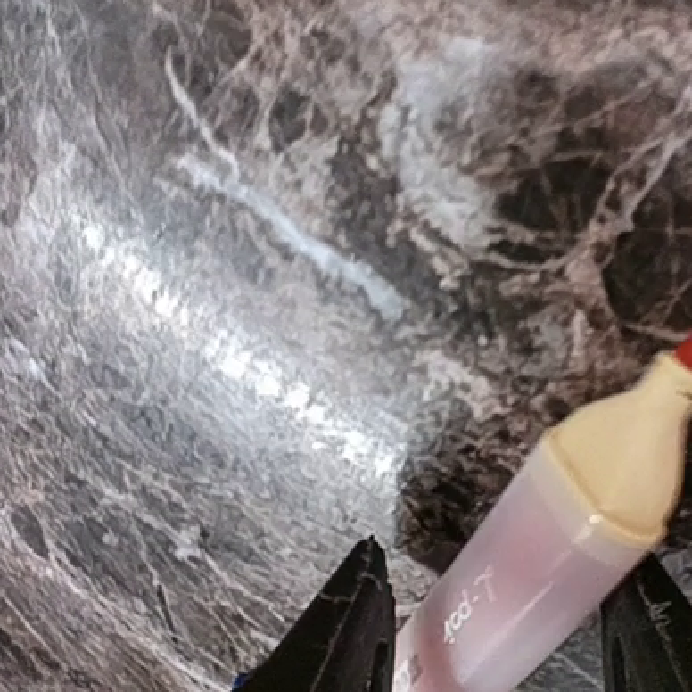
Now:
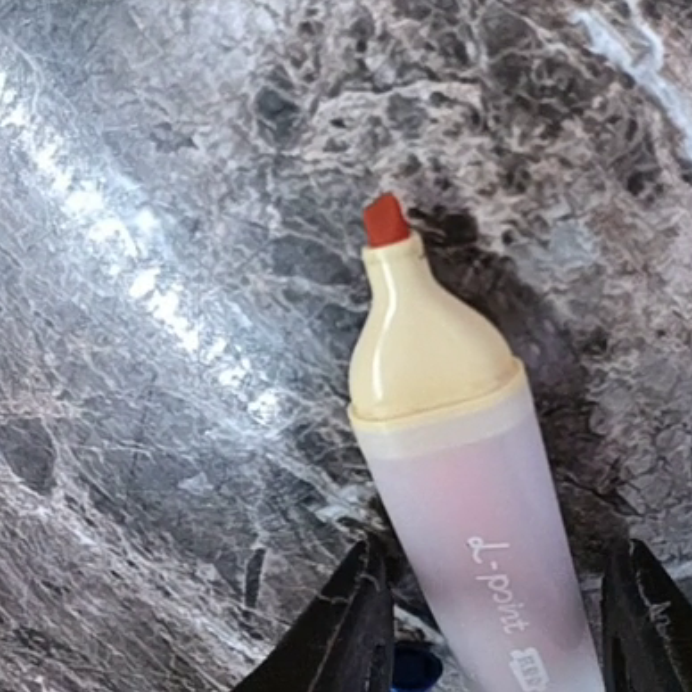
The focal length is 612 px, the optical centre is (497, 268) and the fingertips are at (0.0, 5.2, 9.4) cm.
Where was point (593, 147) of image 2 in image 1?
[216, 255]
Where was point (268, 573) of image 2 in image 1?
[170, 604]
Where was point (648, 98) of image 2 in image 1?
[238, 205]
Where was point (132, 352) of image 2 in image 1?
[52, 451]
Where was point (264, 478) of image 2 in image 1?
[139, 530]
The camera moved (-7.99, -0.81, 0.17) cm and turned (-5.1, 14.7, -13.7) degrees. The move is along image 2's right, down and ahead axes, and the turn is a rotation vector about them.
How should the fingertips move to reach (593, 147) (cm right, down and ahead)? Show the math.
In image 1: (216, 255)
Lens distortion: significant, but it mostly cancels in the depth
With the camera's turn undone = (216, 255) rotated by (5.1, -14.7, 13.7) degrees = (13, 93)
Disparity in x = 13 - 593 = -580 px
Pixels from centre = 13 - 497 = -484 px
Depth = (focal length · move right - pixels from centre · move ahead) / disparity = (612 · (-7.99) - (-484) · 0.17) / (-580) = (-4889.88 - (-82.28)) / (-580) = -4807.6 / (-580) = 8.3 cm
Right of the camera = (x - centre x) · depth / focal length = (593 - 497) · 8.3 / 612 = 1.3 cm
Down from the camera = (y - centre y) · depth / focal length = (147 - 268) · 8.3 / 612 = -1.6 cm
From the fingertips = (right, down, depth) - fingertips = (1.3, -1.6, 8.3) - (0.0, 5.2, 9.4) = (1.3, -6.8, -1.1) cm
Would closing now pinch that exact spot? no
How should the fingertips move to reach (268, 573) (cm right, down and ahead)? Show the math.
In image 1: (170, 604)
Lens distortion: too large to triangulate
Estimated depth ≈ 9.4 cm
Right of the camera ≈ -4.1 cm
Down from the camera ≈ 5.4 cm
From the fingertips = (right, down, depth) - fingertips = (-4.1, 5.4, 9.4) - (0.0, 5.2, 9.4) = (-4.1, 0.2, 0.0) cm
Would closing now pinch that exact spot? maybe
